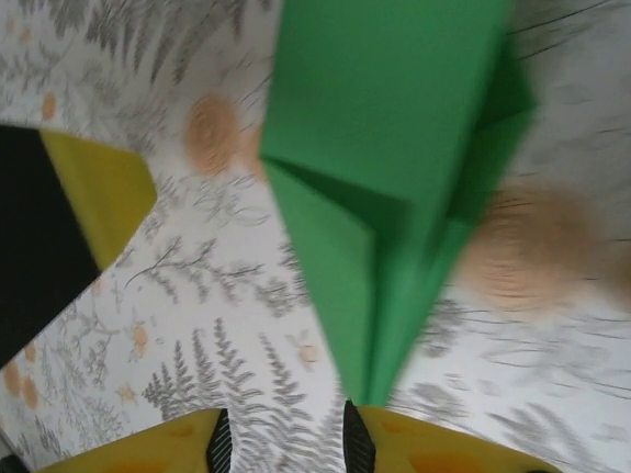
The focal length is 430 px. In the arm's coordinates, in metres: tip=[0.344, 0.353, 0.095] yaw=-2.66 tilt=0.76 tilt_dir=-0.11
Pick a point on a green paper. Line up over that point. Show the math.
Green paper: pixel (395, 178)
Going straight down, the gripper lands at: (421, 351)
Error right in the picture ≈ -0.003 m
Error up in the picture ≈ 0.061 m
Picture right, in the arm's axes = (cos(yaw), sin(yaw)) = (cos(-2.66), sin(-2.66)) = (-0.886, -0.463)
Picture up, in the arm's axes = (-sin(yaw), cos(yaw)) = (0.463, -0.886)
Move = error right × picture right + error up × picture up = -0.003 × (-0.886, -0.463) + 0.061 × (0.463, -0.886) = (0.031, -0.053) m
Goal = tip + move = (0.344, 0.353) + (0.031, -0.053) = (0.375, 0.300) m
Length of the move = √(0.031² + (-0.053)²) = 0.061 m
Lined up to begin with (within 0.02 m)? 0.061 ≥ 0.02, so no
